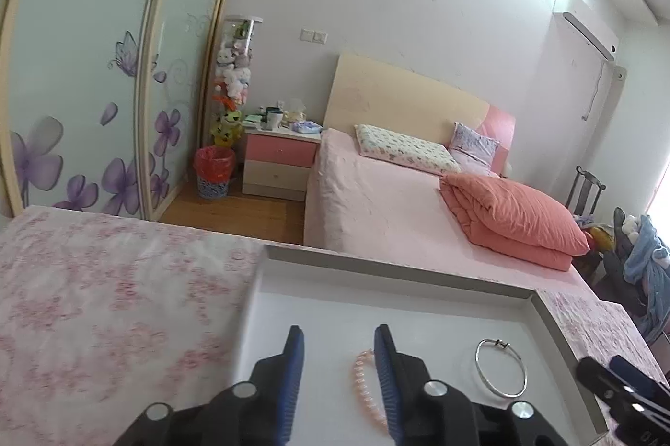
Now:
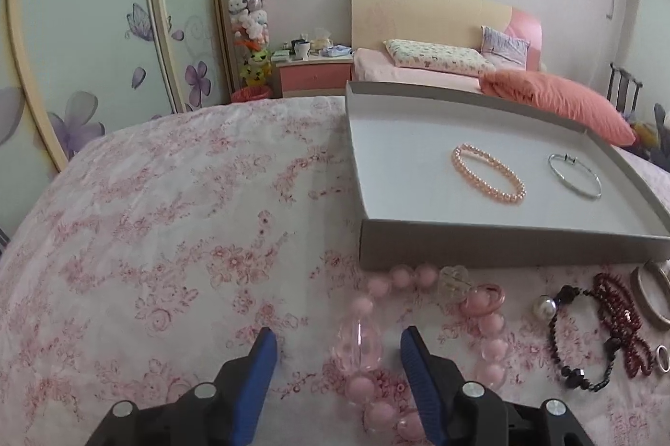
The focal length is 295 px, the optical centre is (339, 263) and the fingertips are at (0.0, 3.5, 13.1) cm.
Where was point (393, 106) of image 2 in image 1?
[310, 280]
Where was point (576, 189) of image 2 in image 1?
[494, 392]
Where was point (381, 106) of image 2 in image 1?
[298, 274]
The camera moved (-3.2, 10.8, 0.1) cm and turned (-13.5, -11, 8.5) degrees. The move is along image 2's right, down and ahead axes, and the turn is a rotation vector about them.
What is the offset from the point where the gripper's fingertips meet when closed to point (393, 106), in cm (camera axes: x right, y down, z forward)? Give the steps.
Match in image 1: (310, 280)
Lens distortion: too large to triangulate
Depth by eye ≈ 26.4 cm
Right of the camera ≈ 5.4 cm
Down from the camera ≈ -15.8 cm
From the fingertips = (right, down, depth) − fingertips = (5.4, -15.8, 26.4) − (0.0, 3.5, 13.1) = (5.4, -19.3, 13.3) cm
Would the fingertips close on that exact spot? no
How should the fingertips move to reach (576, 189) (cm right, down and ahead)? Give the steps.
Match in image 1: (494, 392)
Lens distortion: too large to triangulate
Depth by eye ≈ 20.4 cm
Right of the camera ≈ 22.2 cm
Down from the camera ≈ -6.9 cm
From the fingertips = (right, down, depth) − fingertips = (22.2, -6.9, 20.4) − (0.0, 3.5, 13.1) = (22.2, -10.4, 7.3) cm
Would the fingertips close on that exact spot? no
